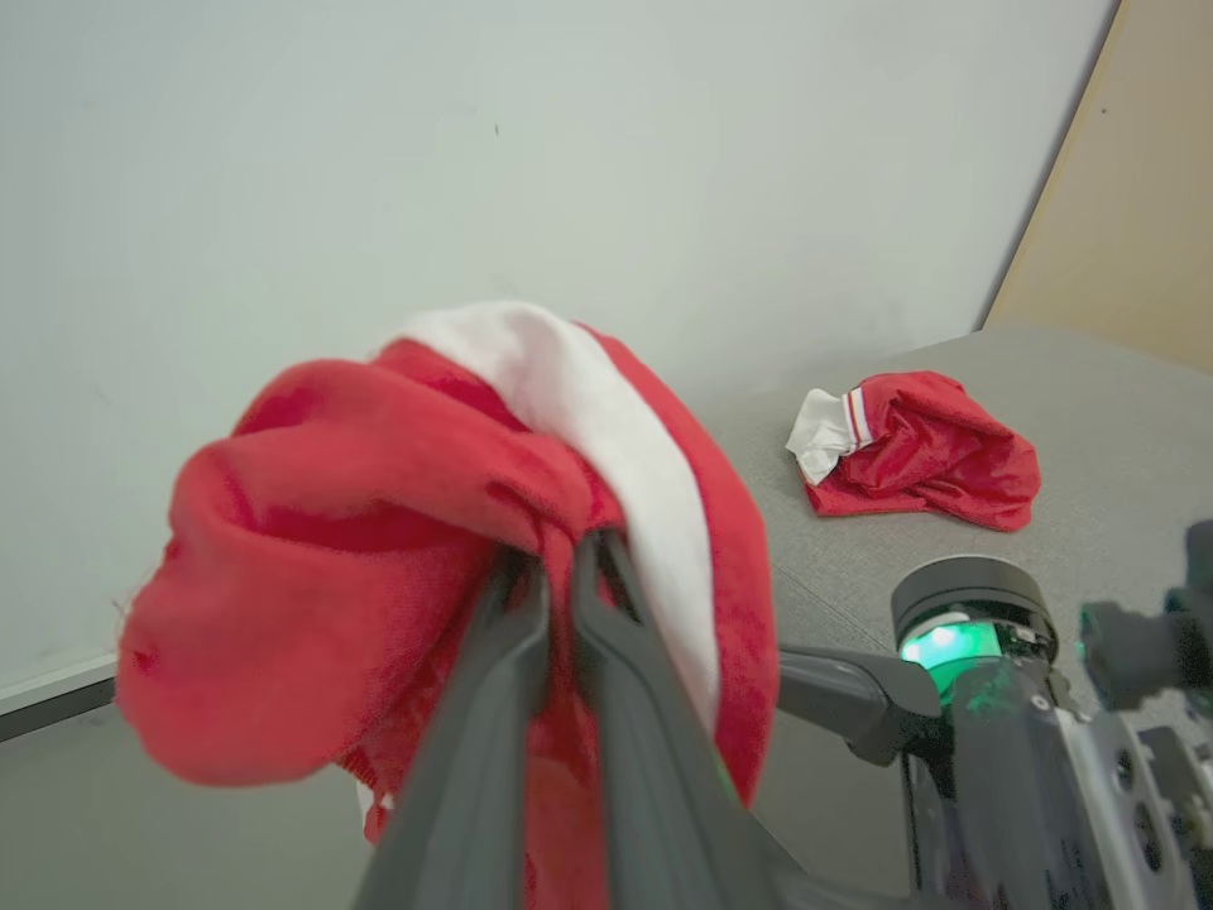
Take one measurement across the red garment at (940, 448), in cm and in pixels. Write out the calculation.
Real span ≈ 15.0 cm
Edges: (851, 441), (1037, 457)
Span in the image = √((1037 − 851)² + (457 − 441)²) = 187 px
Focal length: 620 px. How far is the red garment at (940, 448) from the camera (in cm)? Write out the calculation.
Distance = focal length × real span ÷ span in the image = 620 × 15.0 ÷ 187 = 49.7 cm
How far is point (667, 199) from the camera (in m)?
0.814
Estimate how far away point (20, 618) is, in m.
0.606
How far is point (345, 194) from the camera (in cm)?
59.2
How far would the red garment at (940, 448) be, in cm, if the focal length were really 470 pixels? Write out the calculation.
Distance = focal length × real span ÷ span in the image = 470 × 15.0 ÷ 187 = 37.7 cm
